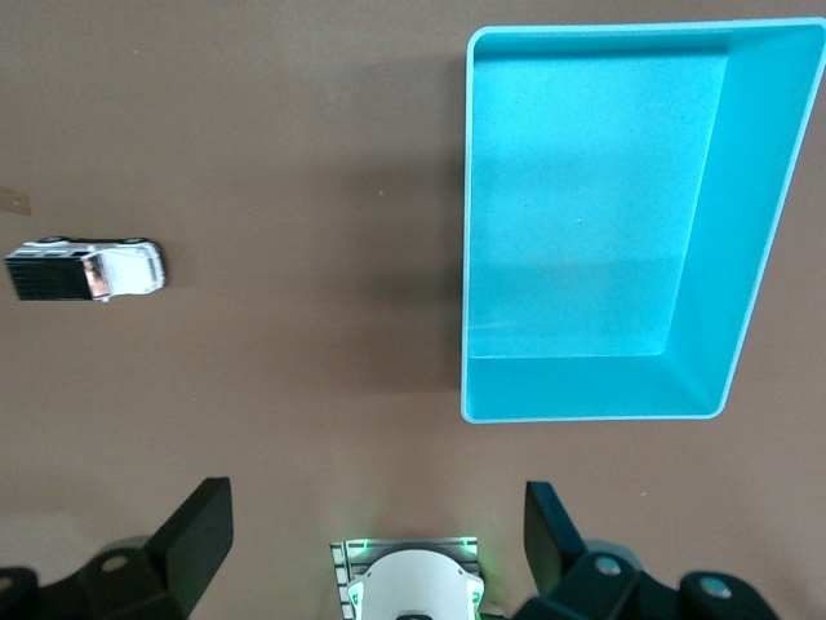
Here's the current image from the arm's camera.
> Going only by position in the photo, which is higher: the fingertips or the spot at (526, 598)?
The fingertips are higher in the photo.
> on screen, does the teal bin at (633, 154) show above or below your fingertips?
The teal bin at (633, 154) appears above the fingertips in the image.
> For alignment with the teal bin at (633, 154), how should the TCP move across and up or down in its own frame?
It's 21.2 centimeters to the right and 16.9 centimeters up in the gripper's frame.
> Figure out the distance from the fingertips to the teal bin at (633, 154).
I'd put it at 41.1 centimeters.
